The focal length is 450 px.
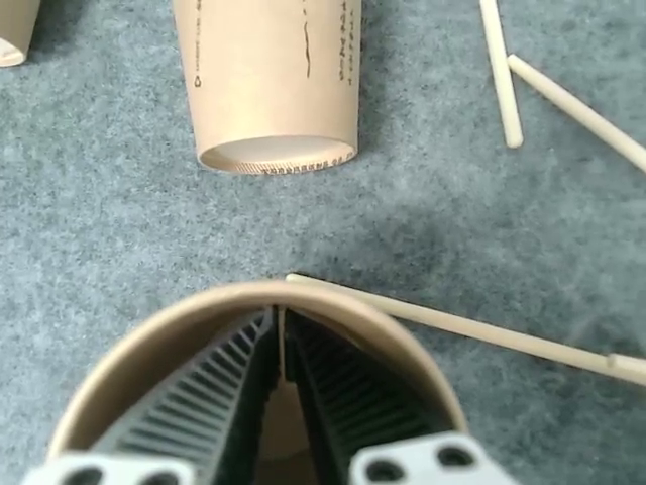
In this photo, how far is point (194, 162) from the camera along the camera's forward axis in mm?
182

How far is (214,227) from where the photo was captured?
6.97 inches

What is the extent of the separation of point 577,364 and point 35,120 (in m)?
0.23

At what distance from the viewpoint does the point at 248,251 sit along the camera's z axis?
174mm

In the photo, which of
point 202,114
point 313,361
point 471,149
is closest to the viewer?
point 313,361

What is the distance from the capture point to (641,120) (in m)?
0.16

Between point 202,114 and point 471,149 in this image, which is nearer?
point 202,114

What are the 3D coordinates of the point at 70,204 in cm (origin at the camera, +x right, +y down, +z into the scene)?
(-10.2, -1.6, 18.6)

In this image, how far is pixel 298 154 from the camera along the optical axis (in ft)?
0.53

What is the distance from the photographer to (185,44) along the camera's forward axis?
0.14 m

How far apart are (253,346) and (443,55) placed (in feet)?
0.44

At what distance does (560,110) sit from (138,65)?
166mm

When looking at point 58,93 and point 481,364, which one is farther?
point 58,93

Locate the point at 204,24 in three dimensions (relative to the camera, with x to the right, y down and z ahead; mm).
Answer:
(-33, -62, 128)

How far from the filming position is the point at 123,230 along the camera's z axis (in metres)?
0.18

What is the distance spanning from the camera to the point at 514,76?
16.9 centimetres

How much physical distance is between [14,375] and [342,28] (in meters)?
0.18

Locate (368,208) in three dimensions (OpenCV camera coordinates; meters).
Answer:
(0.018, -0.013, 0.170)

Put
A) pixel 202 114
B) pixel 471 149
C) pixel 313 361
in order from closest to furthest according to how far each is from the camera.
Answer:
pixel 313 361 → pixel 202 114 → pixel 471 149

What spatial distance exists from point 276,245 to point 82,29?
0.13 metres

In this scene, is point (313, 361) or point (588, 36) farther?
point (588, 36)

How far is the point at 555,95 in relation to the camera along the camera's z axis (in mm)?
163

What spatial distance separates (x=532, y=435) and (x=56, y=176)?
0.672 ft
